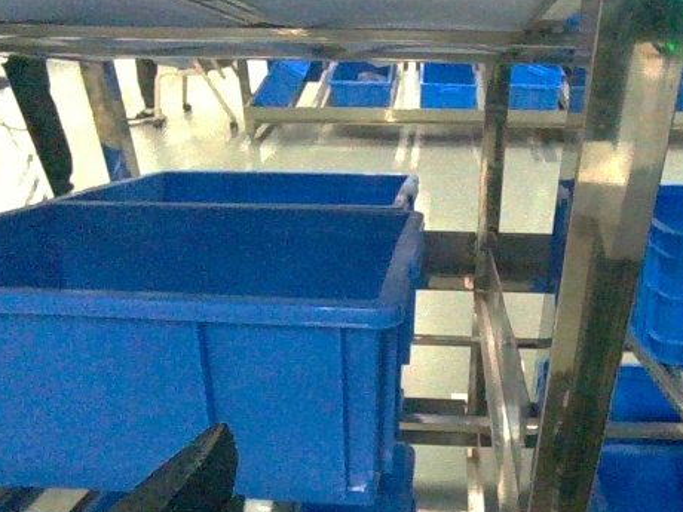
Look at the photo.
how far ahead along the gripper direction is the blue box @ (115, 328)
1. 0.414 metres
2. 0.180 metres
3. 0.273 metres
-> 3.
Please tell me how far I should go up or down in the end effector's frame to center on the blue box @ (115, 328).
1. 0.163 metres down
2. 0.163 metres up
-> 1.
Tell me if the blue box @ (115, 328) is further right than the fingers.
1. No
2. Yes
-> 1.
